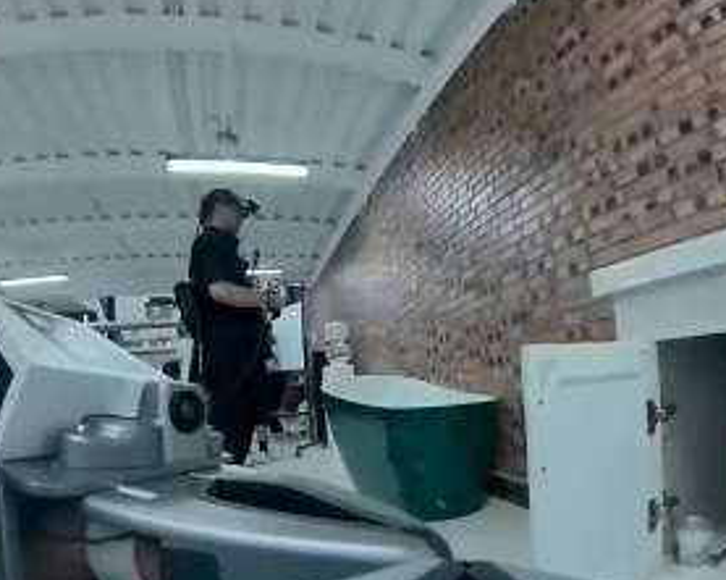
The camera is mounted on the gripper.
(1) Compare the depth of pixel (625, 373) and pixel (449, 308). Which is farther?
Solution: pixel (449, 308)
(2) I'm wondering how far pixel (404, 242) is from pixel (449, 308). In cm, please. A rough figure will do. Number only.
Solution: 86
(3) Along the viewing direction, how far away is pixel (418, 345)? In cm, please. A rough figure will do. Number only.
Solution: 267
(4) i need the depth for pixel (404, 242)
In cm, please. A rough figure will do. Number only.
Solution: 295
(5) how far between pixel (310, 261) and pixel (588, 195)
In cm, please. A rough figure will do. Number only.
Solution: 477
